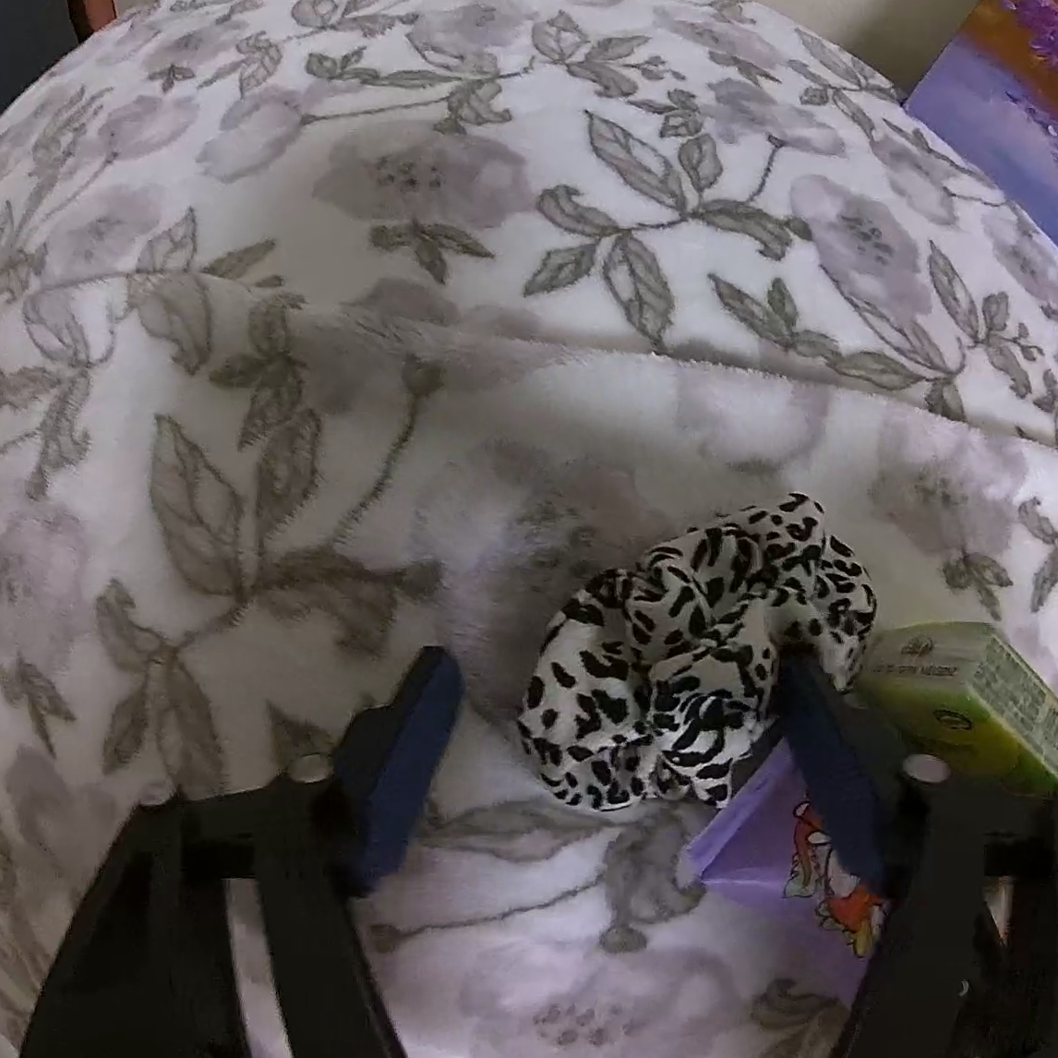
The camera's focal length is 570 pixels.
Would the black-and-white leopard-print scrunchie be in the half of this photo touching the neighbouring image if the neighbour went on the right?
yes
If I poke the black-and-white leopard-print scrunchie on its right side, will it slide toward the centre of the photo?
yes
